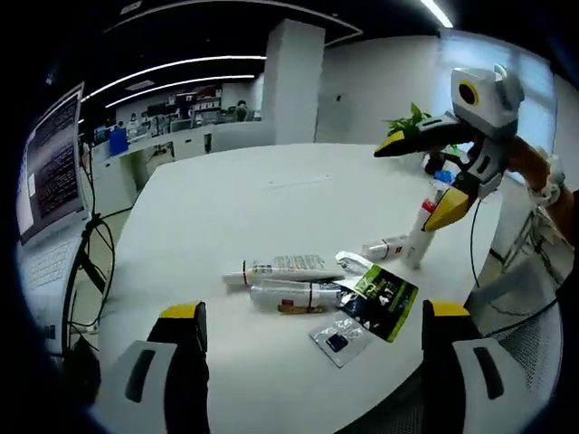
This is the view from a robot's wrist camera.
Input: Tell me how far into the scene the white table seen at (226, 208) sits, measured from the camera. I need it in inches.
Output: 17.7 inches
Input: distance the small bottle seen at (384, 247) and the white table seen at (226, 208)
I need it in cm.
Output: 37.5 centimeters
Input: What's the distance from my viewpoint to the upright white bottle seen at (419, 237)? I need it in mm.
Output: 287 millimeters
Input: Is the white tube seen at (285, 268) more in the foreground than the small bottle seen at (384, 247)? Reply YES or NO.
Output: YES
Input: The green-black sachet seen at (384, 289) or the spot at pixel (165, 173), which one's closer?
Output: the green-black sachet seen at (384, 289)
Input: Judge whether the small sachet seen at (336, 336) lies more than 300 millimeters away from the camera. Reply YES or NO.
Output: NO
